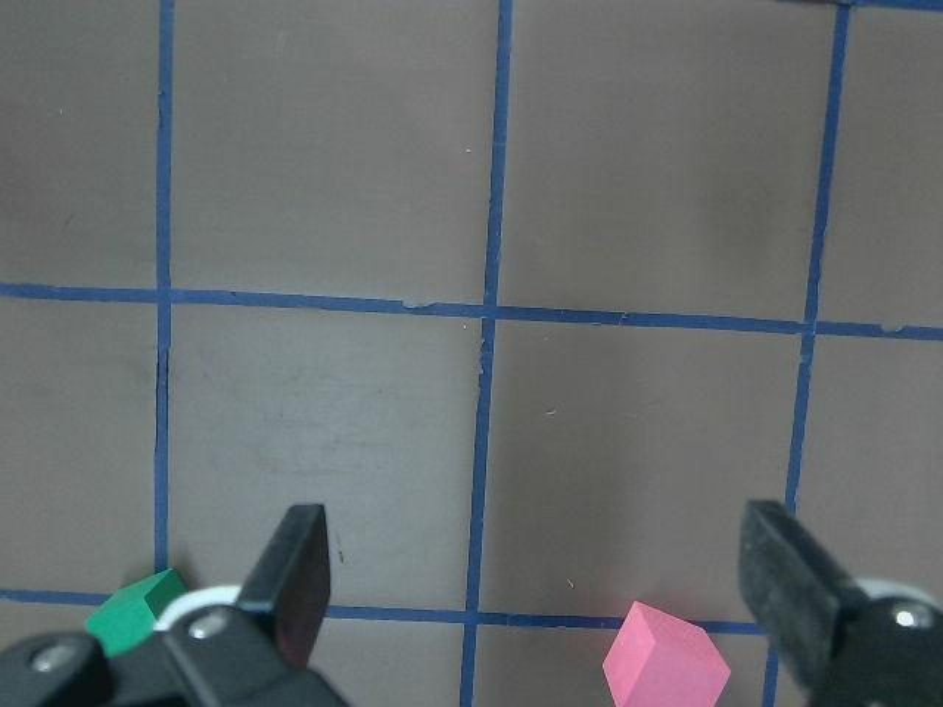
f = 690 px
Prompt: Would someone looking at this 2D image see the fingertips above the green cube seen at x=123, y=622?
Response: yes

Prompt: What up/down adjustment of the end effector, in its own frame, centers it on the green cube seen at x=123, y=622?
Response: down by 20.7cm

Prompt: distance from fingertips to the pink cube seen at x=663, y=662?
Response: 37.6cm

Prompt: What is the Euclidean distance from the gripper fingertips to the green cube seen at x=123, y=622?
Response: 42.9cm

